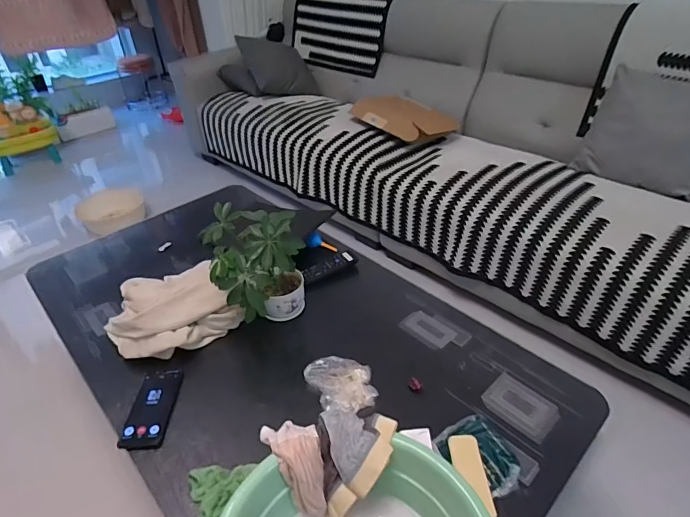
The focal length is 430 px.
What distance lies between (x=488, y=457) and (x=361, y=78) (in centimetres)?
194.4

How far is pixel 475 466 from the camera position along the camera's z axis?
27.64 inches

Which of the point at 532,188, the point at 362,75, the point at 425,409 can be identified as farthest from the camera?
the point at 362,75

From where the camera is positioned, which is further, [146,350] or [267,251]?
[146,350]

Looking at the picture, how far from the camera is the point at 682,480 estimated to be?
1.375m

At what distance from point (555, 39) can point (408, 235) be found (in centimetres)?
89.4

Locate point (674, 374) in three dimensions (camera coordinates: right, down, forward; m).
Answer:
(0.896, 0.316, 1.182)

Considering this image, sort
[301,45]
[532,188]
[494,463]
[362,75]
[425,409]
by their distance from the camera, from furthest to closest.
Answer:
[301,45], [362,75], [532,188], [425,409], [494,463]

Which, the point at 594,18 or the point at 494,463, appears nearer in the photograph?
the point at 494,463

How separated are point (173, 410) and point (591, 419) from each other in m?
0.770

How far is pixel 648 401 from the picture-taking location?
4.385 ft

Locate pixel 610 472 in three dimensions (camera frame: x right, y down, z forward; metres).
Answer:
(0.927, 0.748, 1.516)

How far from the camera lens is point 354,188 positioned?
178.6cm

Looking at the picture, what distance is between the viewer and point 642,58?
1.442 metres

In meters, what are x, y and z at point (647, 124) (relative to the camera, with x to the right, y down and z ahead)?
(0.976, -0.433, 1.400)

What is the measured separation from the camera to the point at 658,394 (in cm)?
129.2

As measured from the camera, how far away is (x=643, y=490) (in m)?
1.472

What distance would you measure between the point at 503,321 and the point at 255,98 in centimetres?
163.6

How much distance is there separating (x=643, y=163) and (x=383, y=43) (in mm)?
1248

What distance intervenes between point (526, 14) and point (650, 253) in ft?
3.335

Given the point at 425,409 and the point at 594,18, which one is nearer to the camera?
the point at 425,409

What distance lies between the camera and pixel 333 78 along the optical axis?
2.370m

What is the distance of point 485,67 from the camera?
5.932 feet
